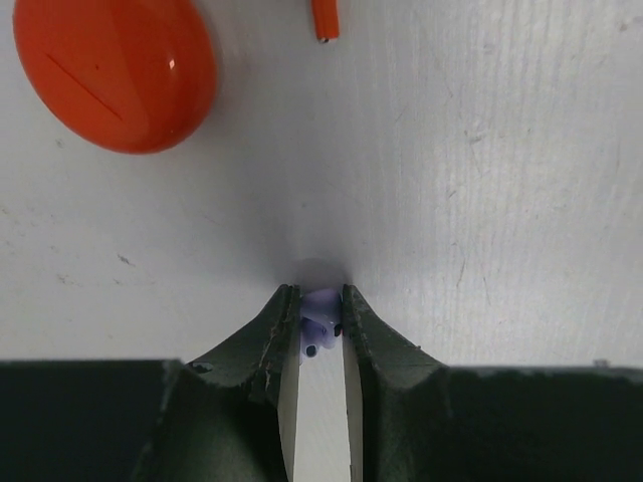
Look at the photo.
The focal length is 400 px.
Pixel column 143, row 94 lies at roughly 9.9 cm from the camera.
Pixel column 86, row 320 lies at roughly 17.9 cm from the camera.
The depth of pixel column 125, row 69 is 9.5 cm.
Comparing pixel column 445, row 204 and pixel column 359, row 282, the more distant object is pixel column 359, row 282.
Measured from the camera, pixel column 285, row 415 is 9.5 cm away.
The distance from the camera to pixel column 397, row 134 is 11.5 cm.
